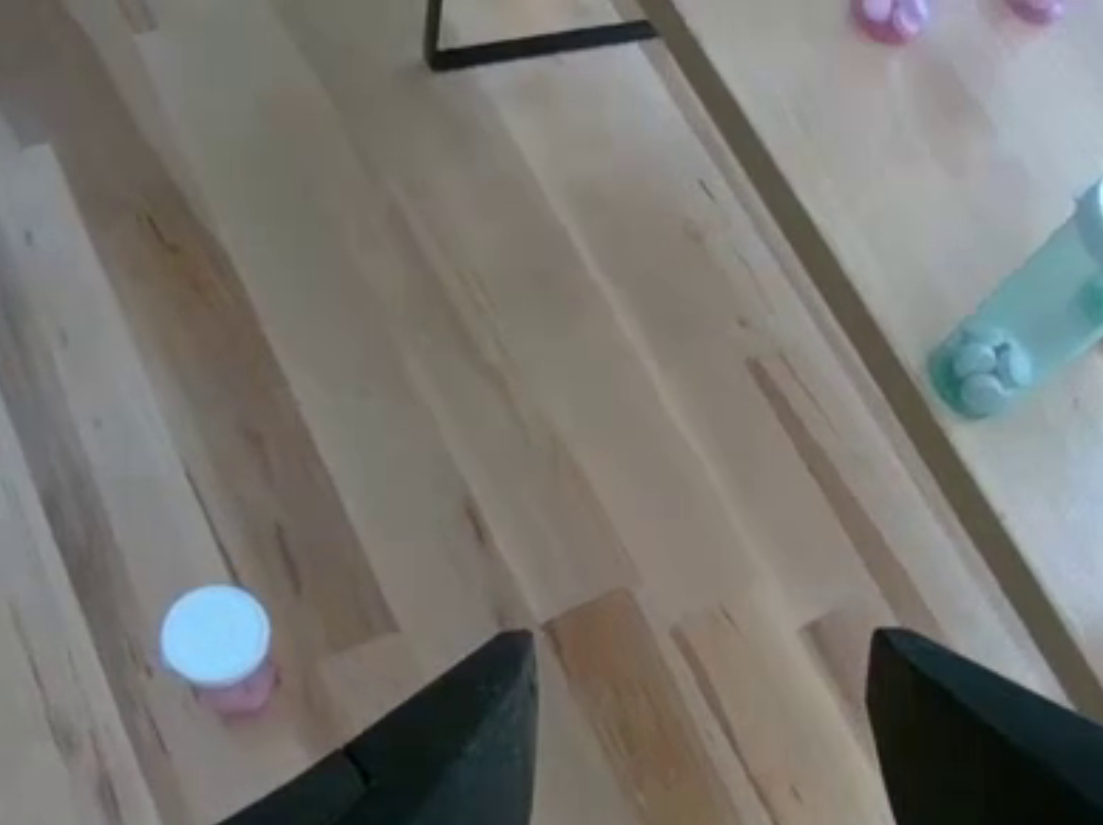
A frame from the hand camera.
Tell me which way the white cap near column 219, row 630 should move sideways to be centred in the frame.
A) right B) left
A) right

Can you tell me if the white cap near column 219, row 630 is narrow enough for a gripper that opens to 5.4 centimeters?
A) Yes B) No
A) Yes

